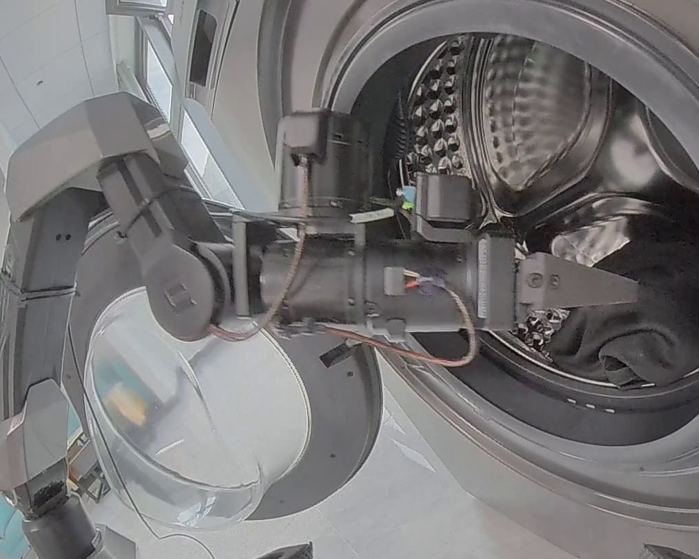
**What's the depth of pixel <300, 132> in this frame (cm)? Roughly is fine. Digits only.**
19

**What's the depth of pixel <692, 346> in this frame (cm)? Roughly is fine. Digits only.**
17

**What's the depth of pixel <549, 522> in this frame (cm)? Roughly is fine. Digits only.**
33

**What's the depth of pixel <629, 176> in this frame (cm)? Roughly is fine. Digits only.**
32

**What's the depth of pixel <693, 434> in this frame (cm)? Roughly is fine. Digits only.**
11

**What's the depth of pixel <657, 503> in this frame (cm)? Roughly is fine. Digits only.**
15

